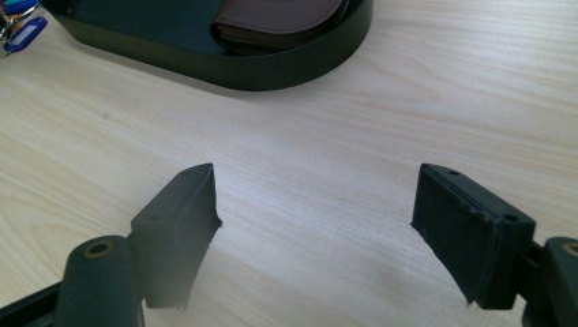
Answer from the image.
the black oval tray at (273, 71) distance from viewpoint - 7.2 inches
more remote of the brown wallet at (278, 21) and pixel (536, 236) - the brown wallet at (278, 21)
pixel (371, 236) z distance from camera - 5.7 inches
pixel (387, 121) camera depth - 6.9 inches
depth reading for pixel (85, 145) - 7.9 inches
